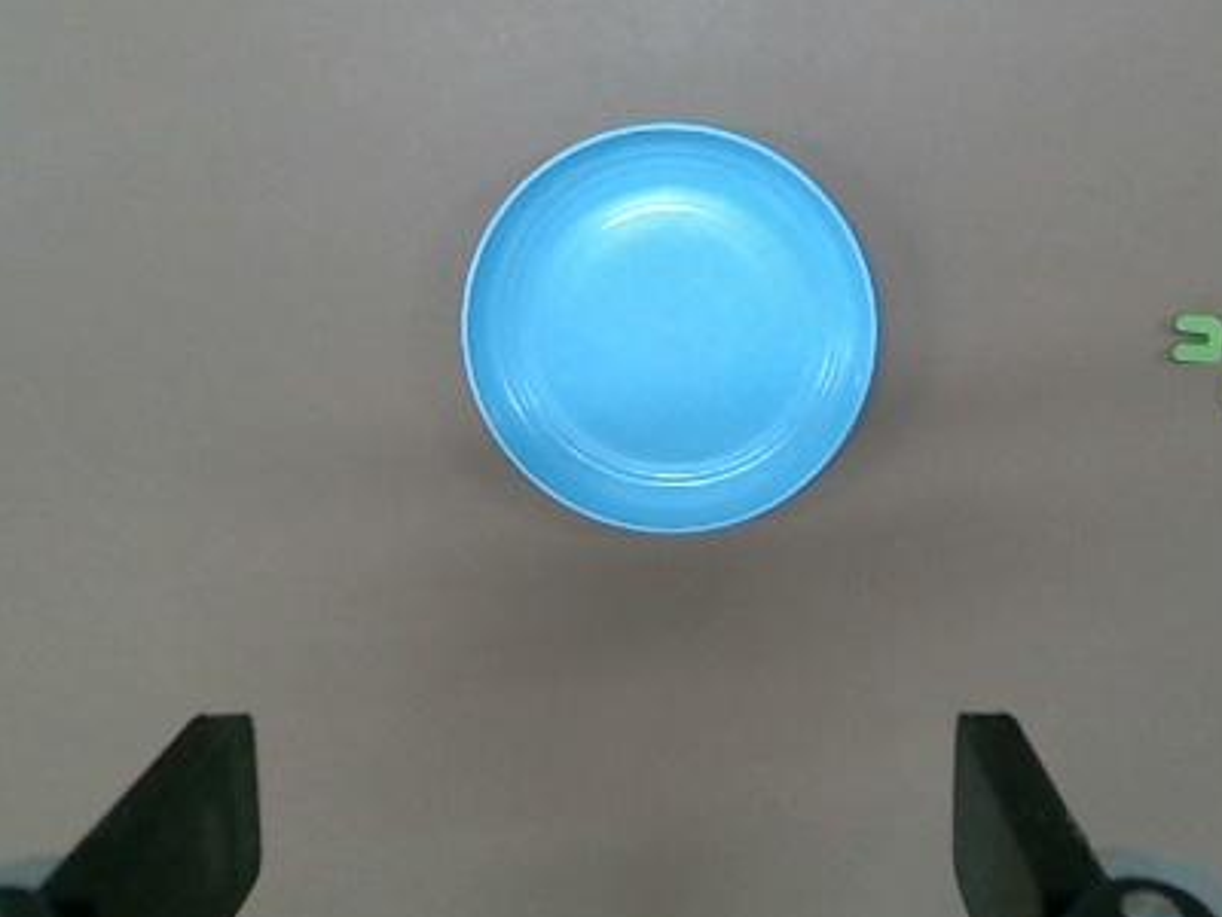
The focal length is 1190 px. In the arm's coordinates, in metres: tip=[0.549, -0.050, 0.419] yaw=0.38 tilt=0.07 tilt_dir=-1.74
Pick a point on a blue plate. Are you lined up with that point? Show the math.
Blue plate: at (670, 331)
Spot straight below the gripper: (697, 289)
Offset right in the picture ≈ -0.014 m
Offset up in the picture ≈ -0.020 m
Picture right, in the arm's axes = (cos(yaw), sin(yaw)) = (cos(0.38), sin(0.38)) = (0.929, 0.371)
Picture up, in the arm's axes = (-sin(yaw), cos(yaw)) = (-0.371, 0.929)
Move = offset right * picture right + offset up * picture up = -0.014 * (0.929, 0.371) + (-0.020) * (-0.371, 0.929) = (-0.006, -0.024) m
Target = tip + move = (0.549, -0.050) + (-0.006, -0.024) = (0.543, -0.074) m
Distance to move = sqrt((-0.006)^2 + (-0.024)^2) = 0.025 m
Lined up (within 0.02 m)? 0.025 >= 0.02, so no
